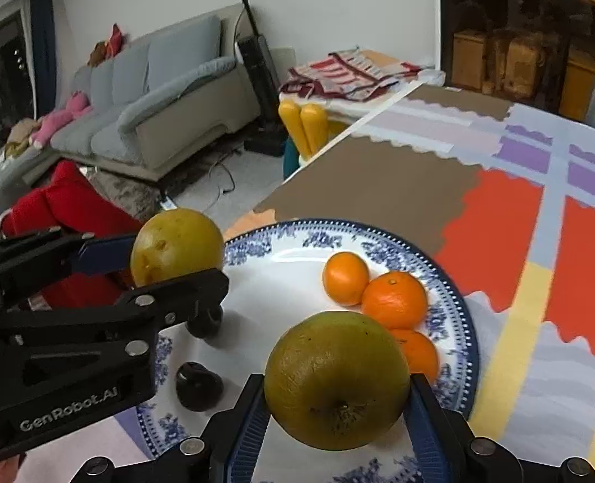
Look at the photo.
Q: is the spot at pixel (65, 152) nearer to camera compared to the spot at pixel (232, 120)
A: no
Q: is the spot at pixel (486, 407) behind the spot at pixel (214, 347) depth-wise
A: no
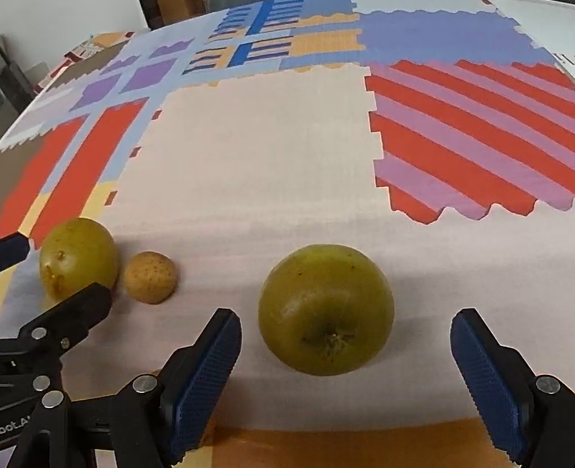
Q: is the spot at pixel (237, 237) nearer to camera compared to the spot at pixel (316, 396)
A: no
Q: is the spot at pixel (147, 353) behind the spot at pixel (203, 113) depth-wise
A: no
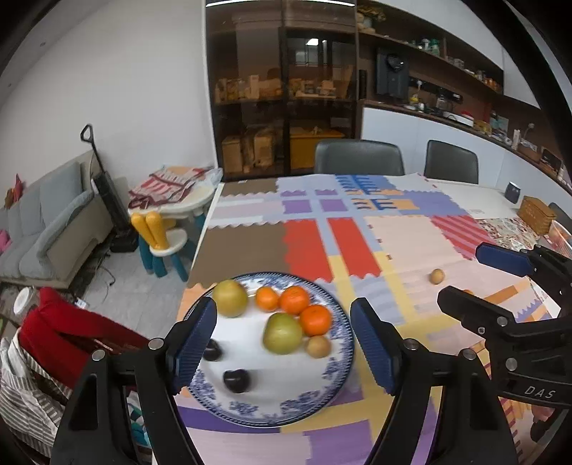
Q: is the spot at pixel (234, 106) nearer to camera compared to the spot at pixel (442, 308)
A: no
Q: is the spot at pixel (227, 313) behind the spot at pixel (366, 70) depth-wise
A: no
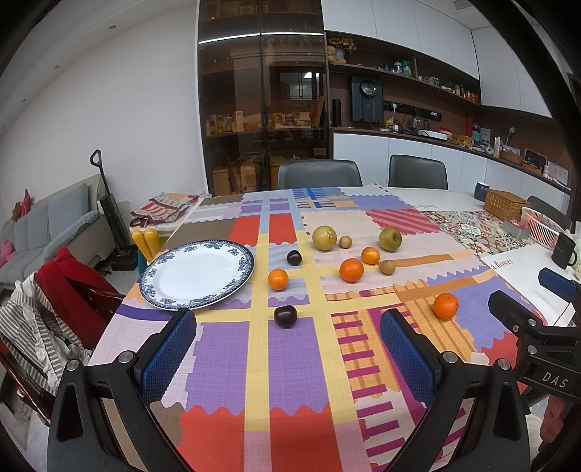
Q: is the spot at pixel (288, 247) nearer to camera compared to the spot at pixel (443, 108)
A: yes
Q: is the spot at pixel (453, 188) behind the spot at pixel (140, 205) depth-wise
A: no
